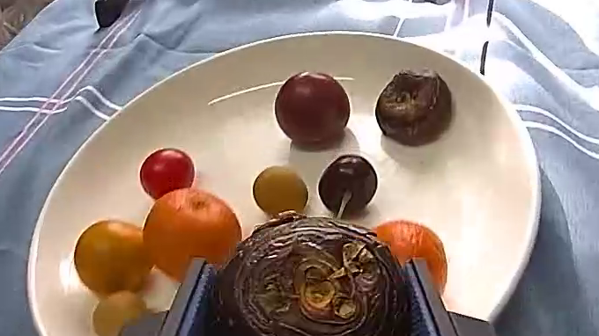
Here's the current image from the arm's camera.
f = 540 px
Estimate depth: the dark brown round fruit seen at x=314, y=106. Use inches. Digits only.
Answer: 11.4
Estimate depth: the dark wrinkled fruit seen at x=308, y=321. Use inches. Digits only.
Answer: 4.2
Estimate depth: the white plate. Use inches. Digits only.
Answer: 10.1
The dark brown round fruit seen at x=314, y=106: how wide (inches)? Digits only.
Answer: 1.6
